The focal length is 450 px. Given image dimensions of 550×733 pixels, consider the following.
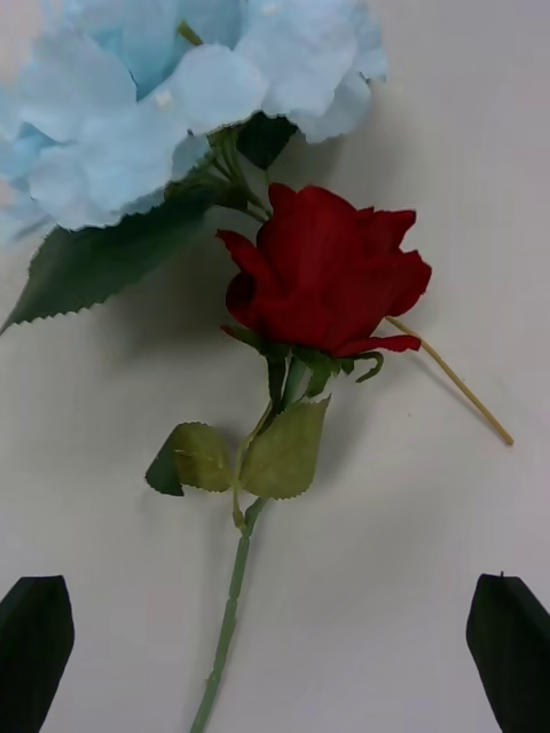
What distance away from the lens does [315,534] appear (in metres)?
0.23

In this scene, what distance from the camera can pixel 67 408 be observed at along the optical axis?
209 mm

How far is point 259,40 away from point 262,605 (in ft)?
0.77

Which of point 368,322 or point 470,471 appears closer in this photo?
point 368,322

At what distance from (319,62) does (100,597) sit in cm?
23.2

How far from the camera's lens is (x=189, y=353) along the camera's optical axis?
22.1 centimetres

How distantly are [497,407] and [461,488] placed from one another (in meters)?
0.05

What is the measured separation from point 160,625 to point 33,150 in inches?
8.04

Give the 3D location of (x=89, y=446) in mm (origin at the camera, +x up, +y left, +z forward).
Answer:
(-37, 85, 209)

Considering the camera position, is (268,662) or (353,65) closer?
(353,65)

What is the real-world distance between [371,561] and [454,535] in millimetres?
48

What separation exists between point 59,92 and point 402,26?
0.725 ft

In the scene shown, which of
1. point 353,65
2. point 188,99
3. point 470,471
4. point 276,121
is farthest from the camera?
point 470,471

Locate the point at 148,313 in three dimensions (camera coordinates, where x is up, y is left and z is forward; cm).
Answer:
(2.6, 6.1, 22.0)

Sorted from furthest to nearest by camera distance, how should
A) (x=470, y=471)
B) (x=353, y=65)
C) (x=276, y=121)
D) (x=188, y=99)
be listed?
(x=470, y=471) → (x=276, y=121) → (x=353, y=65) → (x=188, y=99)

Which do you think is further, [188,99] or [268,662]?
[268,662]

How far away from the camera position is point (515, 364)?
0.834 ft

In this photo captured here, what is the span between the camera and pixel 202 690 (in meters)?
0.21

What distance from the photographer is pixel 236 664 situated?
0.21 meters

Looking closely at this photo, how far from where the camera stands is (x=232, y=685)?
211 mm

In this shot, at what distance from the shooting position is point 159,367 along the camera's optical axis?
0.716 ft

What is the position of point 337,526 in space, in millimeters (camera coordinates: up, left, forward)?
(-81, -33, 227)

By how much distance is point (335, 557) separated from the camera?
0.23 m
